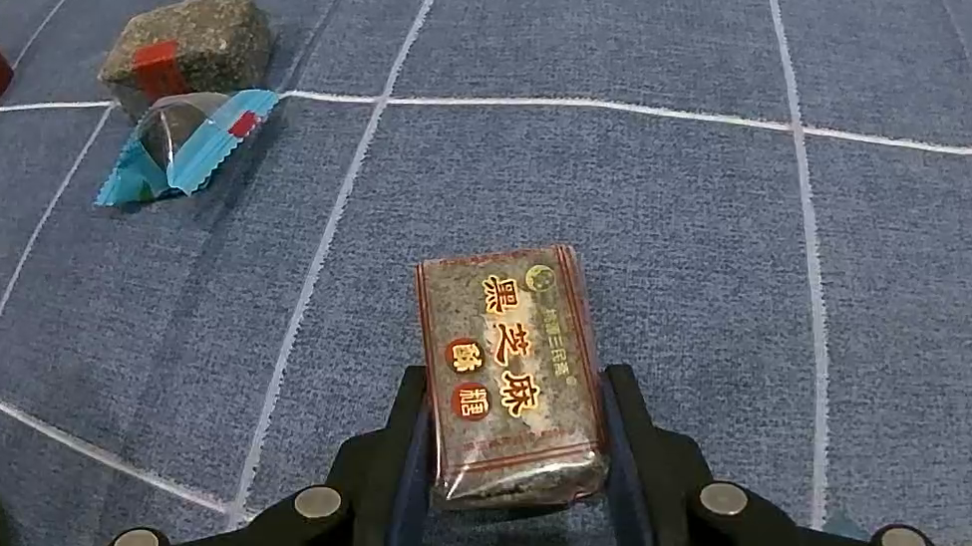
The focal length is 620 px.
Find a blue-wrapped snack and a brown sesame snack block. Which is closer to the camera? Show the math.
Blue-wrapped snack: at (182, 138), depth: about 15.6 cm
Brown sesame snack block: at (509, 350), depth: about 11.2 cm
Compare the depths: 11.2 < 15.6
Answer: brown sesame snack block
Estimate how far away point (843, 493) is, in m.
0.109
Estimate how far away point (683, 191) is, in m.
0.156
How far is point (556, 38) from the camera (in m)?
0.194
